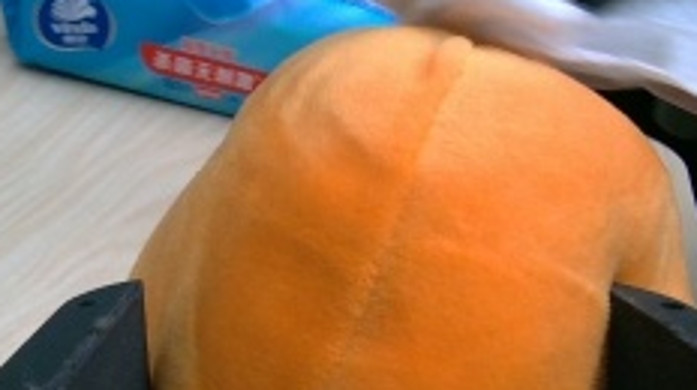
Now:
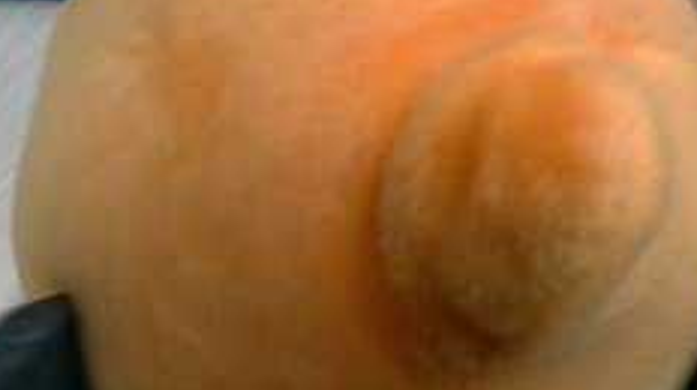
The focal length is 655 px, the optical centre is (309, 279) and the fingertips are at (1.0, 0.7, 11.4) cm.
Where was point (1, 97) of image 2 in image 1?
[98, 187]
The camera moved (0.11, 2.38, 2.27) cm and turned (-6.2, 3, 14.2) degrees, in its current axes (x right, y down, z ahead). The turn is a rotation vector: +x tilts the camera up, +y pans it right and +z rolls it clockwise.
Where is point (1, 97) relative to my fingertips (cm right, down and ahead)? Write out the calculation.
Match in image 1: (98, 187)
Lens distortion: small
With the camera's turn undone = (98, 187) rotated by (6.2, -3, -14.2) degrees = (30, 173)
Parallax in y = 173 - 97 = 76 px
Pixels from centre = 173 - 279 = -106 px
Depth = (focal length * move down - pixels from centre * move ahead) / parallax = (655 * 2.38 - (-106) * 2.27) / 76 = (1558.9 - (-240.62)) / 76 = 1799.52 / 76 = 23.7 cm
Right of the camera = (x - centre x) * depth / focal length = (1 - 309) * 23.7 / 655 = -11.1 cm
Down from the camera = (y - centre y) * depth / focal length = (97 - 279) * 23.7 / 655 = -6.6 cm
Offset = (right, down, depth) - fingertips = (-11.1, -6.6, 23.7) - (1.0, 0.7, 11.4) = (-12.1, -7.3, 12.3) cm
Between the fingers? no
